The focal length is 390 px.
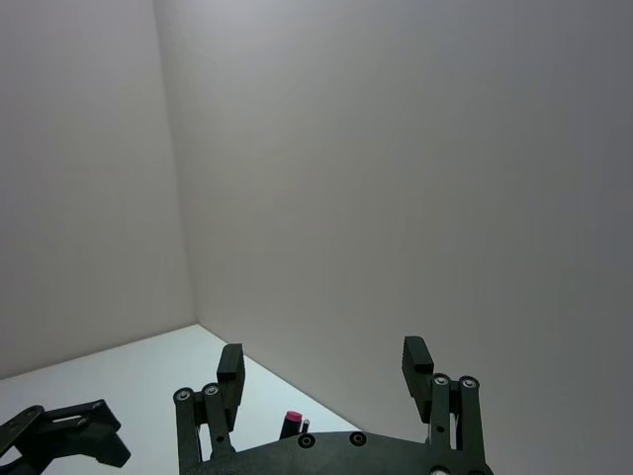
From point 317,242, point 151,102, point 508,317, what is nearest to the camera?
point 508,317

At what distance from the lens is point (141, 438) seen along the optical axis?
1.803 ft

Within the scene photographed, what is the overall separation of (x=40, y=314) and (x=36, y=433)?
0.73 meters

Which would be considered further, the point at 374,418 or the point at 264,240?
the point at 264,240

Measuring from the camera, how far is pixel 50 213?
0.78m

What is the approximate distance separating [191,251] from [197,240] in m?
0.06

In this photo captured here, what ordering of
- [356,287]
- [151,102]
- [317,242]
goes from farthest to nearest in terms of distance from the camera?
[151,102] > [317,242] > [356,287]

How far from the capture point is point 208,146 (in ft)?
2.47

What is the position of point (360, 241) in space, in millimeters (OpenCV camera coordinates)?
(55, 5, 464)

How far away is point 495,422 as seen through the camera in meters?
0.36

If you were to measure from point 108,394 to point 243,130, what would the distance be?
1.688 ft

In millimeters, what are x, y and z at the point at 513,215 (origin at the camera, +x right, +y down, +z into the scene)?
(161, -19, 313)

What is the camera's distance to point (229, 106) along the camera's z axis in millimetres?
657

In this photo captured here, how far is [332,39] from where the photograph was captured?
440 mm

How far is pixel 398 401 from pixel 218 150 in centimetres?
52.4

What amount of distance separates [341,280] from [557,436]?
0.895ft

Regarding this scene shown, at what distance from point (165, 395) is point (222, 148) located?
17.24 inches

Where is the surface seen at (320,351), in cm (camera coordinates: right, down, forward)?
(1.0, 16.7, 57.1)

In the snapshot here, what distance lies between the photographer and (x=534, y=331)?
0.32m

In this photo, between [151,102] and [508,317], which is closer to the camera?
[508,317]

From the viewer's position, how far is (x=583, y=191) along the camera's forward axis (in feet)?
0.89

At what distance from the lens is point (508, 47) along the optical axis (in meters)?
0.29

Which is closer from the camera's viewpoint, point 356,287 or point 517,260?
point 517,260
